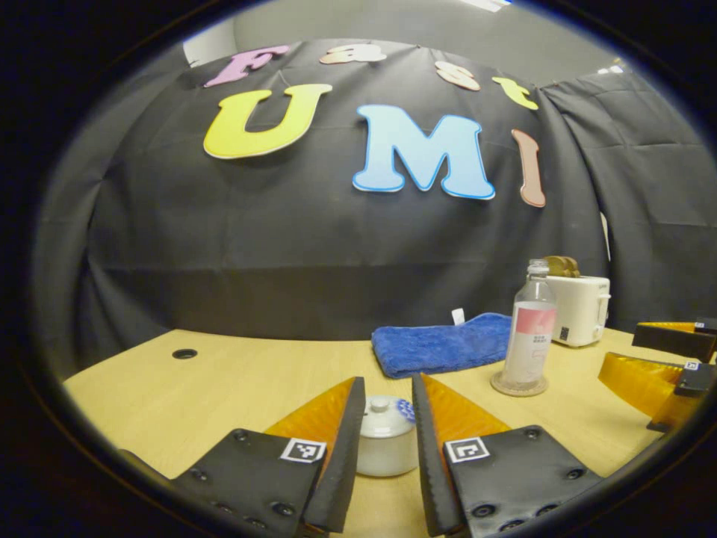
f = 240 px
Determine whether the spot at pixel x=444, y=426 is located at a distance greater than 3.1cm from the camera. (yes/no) yes
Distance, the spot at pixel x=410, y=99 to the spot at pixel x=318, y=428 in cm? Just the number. 84.8
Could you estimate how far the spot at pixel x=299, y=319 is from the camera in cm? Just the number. 53.1
